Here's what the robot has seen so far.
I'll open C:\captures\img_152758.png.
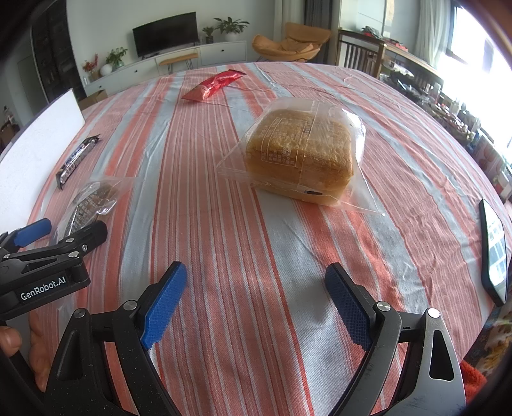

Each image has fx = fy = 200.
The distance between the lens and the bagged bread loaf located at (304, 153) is 11.4 centimeters.
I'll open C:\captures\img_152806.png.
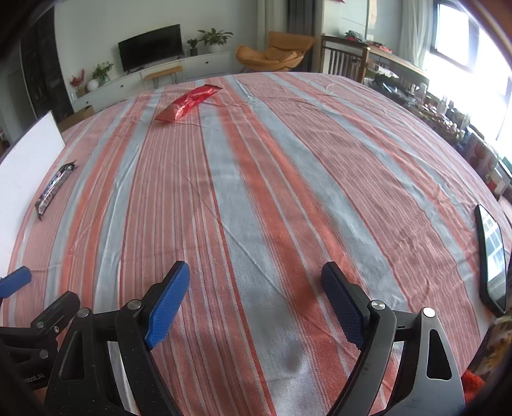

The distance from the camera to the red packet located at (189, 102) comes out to 26.7 centimeters.
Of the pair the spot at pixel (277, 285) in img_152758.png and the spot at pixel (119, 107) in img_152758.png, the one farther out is the spot at pixel (119, 107) in img_152758.png.
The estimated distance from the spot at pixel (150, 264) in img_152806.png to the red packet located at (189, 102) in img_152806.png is 25.7 centimeters.
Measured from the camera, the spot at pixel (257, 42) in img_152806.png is 193.3 centimeters away.
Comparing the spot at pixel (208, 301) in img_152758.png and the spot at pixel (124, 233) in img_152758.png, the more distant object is the spot at pixel (124, 233) in img_152758.png.
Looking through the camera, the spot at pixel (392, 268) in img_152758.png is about 11.3 centimeters away.
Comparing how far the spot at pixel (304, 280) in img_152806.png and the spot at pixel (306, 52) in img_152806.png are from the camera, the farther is the spot at pixel (306, 52) in img_152806.png.
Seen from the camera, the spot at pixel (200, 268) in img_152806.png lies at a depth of 12.1 centimeters.
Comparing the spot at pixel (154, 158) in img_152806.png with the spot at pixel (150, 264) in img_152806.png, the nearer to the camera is the spot at pixel (150, 264) in img_152806.png.
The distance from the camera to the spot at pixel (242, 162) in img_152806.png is 18.8 centimeters.
